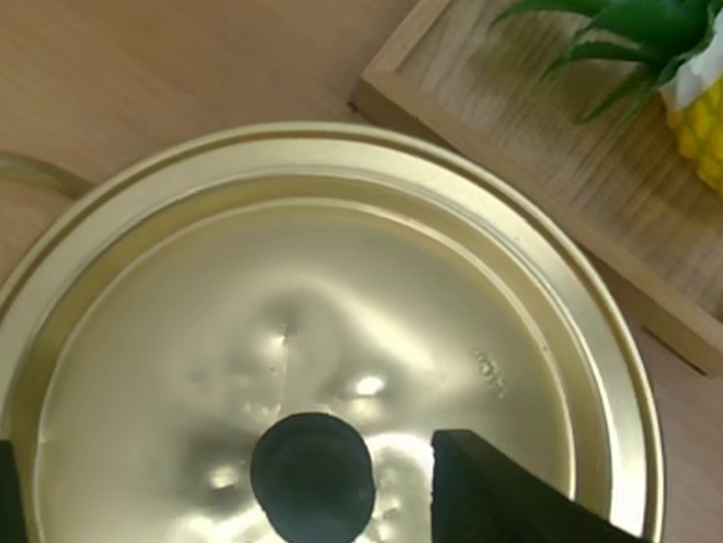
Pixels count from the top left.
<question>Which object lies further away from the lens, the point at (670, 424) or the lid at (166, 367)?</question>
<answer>The point at (670, 424).</answer>
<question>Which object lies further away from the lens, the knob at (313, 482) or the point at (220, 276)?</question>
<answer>The point at (220, 276).</answer>
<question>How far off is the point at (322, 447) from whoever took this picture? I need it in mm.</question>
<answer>142mm.</answer>
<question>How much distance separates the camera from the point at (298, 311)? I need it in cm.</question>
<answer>17.3cm.</answer>
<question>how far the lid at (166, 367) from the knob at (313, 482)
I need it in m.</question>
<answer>0.050m.</answer>
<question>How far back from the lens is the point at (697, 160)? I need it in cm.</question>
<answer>23.6cm.</answer>
